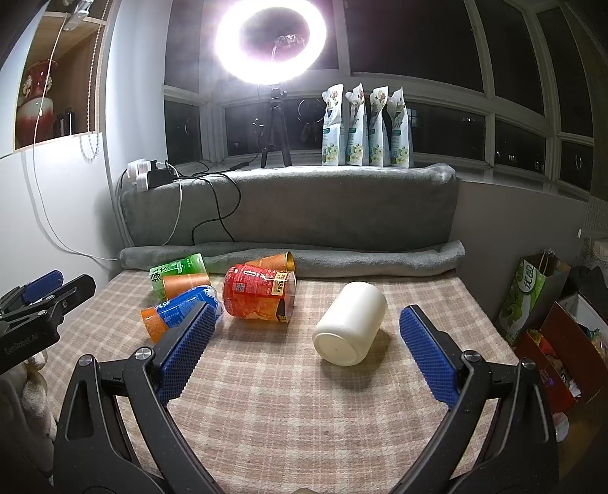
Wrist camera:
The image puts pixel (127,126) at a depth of 19.9 inches.
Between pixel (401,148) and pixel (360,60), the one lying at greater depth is pixel (360,60).
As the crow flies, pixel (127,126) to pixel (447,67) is 60.0 inches.
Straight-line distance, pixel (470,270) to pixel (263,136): 23.6 inches.
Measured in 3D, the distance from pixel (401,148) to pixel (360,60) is 30.8 inches.
